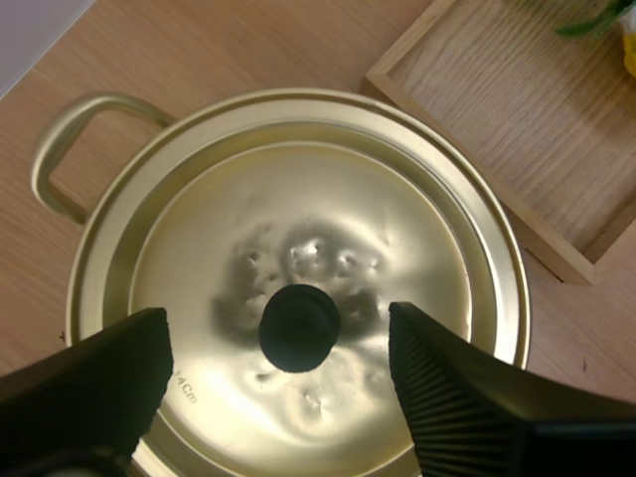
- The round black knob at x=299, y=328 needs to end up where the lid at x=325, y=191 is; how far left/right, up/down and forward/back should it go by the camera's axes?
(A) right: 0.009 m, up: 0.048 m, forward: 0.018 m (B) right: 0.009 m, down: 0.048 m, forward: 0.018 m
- A
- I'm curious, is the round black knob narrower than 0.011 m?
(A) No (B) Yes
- A
